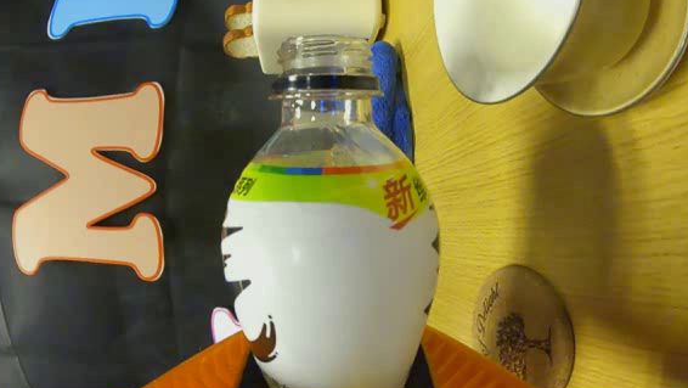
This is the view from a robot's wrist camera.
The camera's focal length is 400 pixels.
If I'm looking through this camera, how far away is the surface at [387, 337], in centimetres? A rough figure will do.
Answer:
10 cm
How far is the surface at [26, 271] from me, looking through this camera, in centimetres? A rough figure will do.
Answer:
62 cm
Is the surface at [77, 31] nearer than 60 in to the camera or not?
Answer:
Yes
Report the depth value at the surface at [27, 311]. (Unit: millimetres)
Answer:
618 mm
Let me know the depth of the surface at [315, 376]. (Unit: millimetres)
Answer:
101 mm
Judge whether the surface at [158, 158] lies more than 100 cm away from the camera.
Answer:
No
